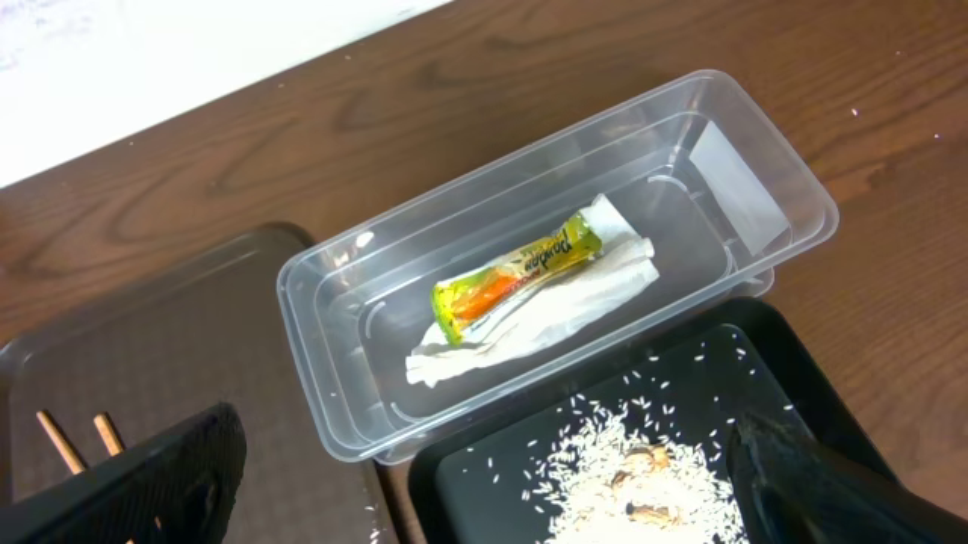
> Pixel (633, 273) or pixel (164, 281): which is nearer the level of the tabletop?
Pixel (164, 281).
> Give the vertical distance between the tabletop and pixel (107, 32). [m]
About 0.105 meters.
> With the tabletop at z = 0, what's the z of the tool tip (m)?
About 0.273 meters.
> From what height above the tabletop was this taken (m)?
About 0.374 meters.
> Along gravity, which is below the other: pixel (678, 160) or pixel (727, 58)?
Pixel (727, 58).
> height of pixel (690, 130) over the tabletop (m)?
About 0.058 meters.
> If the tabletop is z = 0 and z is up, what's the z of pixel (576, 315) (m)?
About 0.019 meters.
